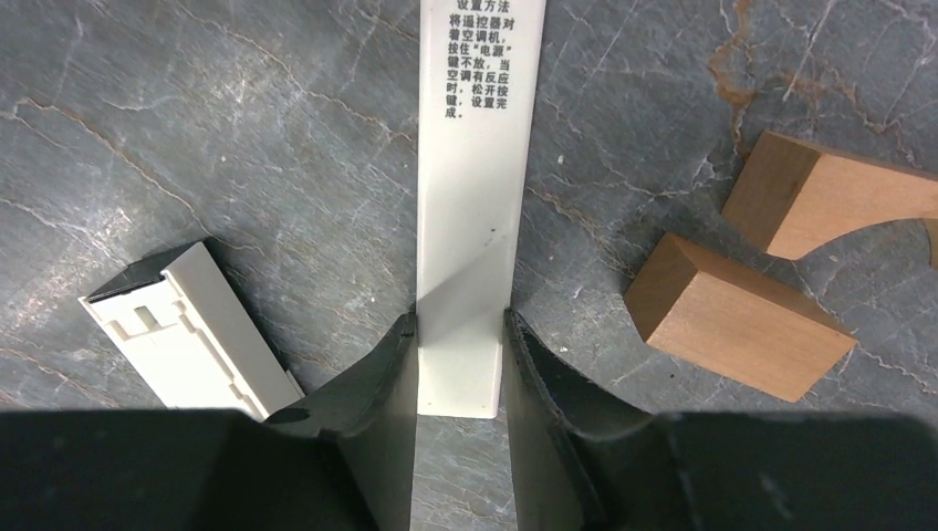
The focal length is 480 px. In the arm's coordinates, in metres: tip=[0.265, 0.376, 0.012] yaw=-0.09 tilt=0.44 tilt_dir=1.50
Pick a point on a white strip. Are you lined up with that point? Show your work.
White strip: at (473, 129)
Going straight down, the gripper lands at: (462, 321)
Error right in the picture ≈ 0.004 m
Error up in the picture ≈ 0.059 m
Picture right, in the arm's axes = (cos(yaw), sin(yaw)) = (cos(-0.09), sin(-0.09)) = (0.996, -0.090)
Picture up, in the arm's axes = (-sin(yaw), cos(yaw)) = (0.090, 0.996)
Move = error right * picture right + error up * picture up = 0.004 * (0.996, -0.090) + 0.059 * (0.090, 0.996) = (0.009, 0.058) m
Target = tip + move = (0.265, 0.376) + (0.009, 0.058) = (0.274, 0.434) m
Length of the move = sqrt(0.009^2 + 0.058^2) = 0.059 m
Lined up (within 0.02 m)? 0.059 >= 0.02, so no
